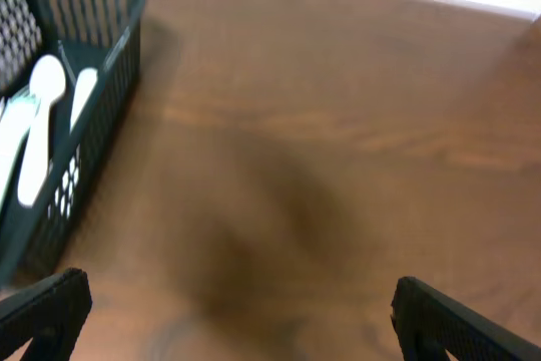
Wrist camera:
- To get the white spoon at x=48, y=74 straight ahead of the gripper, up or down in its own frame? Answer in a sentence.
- To aim directly at the white spoon at x=48, y=74, the end effector must shift, in its own frame, up.
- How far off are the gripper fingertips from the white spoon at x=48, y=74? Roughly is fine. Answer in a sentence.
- From the end effector fingertips to the white spoon at x=48, y=74 it is 34 centimetres.
